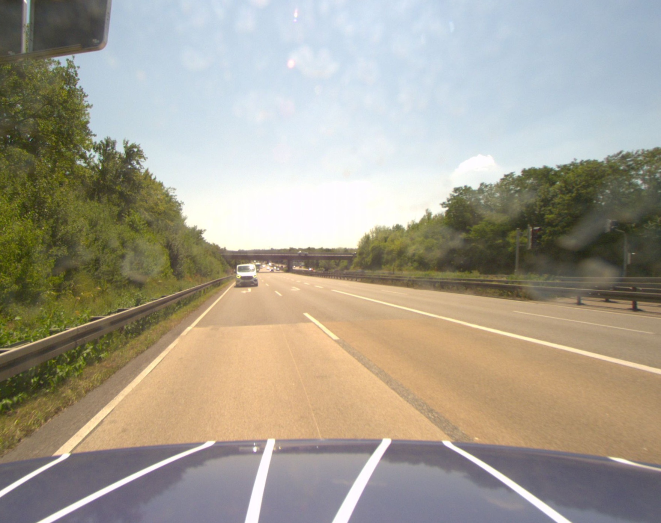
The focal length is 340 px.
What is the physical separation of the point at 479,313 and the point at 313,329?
279 inches

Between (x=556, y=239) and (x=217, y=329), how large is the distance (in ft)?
164

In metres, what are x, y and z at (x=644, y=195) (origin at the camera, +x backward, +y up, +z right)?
(-43.75, 6.93, 32.87)

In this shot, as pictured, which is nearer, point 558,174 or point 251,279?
point 251,279

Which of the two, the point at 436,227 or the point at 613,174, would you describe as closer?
the point at 613,174

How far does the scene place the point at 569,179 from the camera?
4998cm

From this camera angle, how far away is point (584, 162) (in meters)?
55.8

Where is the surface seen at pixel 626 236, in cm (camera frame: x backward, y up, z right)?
(-4126, 240, 2951)

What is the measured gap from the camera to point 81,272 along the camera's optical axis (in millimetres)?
12351

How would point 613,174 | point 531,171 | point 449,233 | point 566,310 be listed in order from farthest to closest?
point 449,233 > point 531,171 > point 613,174 > point 566,310

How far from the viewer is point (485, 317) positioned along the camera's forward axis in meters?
12.1

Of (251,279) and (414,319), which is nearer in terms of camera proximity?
(414,319)

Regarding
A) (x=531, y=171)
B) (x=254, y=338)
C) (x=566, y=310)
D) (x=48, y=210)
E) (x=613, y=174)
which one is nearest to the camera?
(x=254, y=338)

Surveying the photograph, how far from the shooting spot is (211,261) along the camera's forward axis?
5358cm

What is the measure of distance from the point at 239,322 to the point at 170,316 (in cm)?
299

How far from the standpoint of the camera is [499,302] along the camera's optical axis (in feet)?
60.5

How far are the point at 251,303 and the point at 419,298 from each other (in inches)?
355

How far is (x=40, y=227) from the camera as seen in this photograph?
9677 mm

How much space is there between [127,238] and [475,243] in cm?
5443

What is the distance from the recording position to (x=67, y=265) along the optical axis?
35.2 feet

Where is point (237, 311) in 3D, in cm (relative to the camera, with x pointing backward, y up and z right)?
(-1304, -198, -380)

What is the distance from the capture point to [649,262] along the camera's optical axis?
4336 centimetres

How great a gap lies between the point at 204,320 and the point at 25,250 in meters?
5.60
